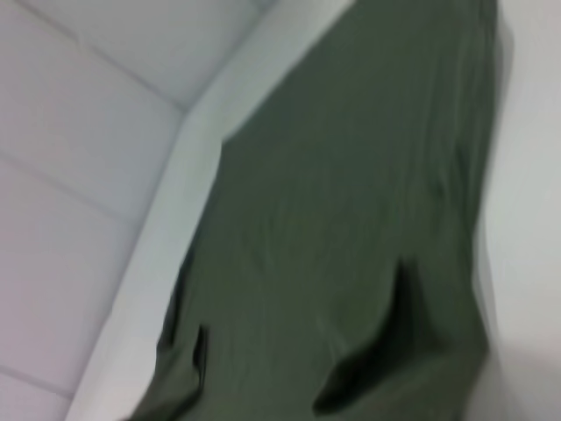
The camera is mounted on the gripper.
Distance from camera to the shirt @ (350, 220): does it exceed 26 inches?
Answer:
nope
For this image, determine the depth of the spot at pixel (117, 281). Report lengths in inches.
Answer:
45.6 inches
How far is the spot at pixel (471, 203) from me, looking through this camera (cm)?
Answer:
34.1 centimetres
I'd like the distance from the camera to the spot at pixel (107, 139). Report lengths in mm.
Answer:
1282 millimetres
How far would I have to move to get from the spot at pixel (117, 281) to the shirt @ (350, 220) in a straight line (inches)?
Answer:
33.1 inches
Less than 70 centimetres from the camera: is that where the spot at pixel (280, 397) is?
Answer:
yep
